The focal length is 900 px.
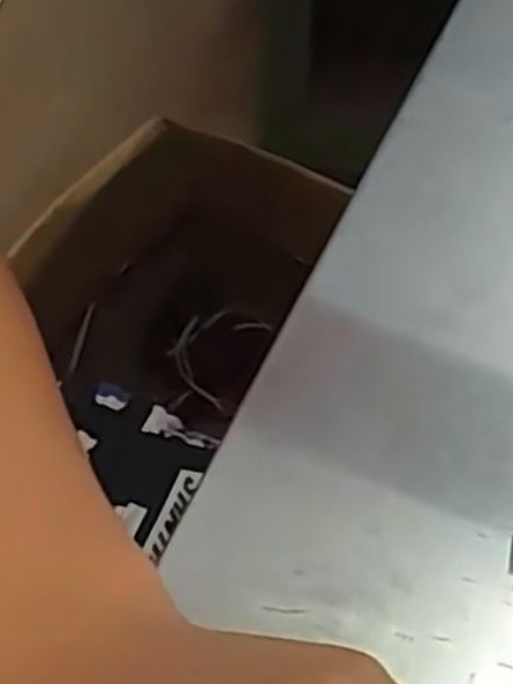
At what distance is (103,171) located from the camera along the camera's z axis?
2.893 ft

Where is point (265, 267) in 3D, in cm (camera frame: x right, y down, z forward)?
(1.2, -8.7, 103.3)

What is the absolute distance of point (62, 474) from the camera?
0.903 feet

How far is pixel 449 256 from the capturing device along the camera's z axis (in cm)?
37.2

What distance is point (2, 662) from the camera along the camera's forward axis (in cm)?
22.9

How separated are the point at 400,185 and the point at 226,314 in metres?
0.760

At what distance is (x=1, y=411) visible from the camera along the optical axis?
0.286 m

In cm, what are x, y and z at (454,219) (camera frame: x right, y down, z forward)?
(8.3, -5.1, 36.6)

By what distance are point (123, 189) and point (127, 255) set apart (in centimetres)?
12.1

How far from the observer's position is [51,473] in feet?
0.900

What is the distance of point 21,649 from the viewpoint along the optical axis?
231 mm

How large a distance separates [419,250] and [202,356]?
79.9 centimetres

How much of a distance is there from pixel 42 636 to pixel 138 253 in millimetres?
840

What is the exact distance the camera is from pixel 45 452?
280mm

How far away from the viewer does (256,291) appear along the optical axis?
1.077 meters

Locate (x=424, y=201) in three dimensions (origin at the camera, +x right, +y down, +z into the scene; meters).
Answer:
(0.071, -0.059, 0.367)
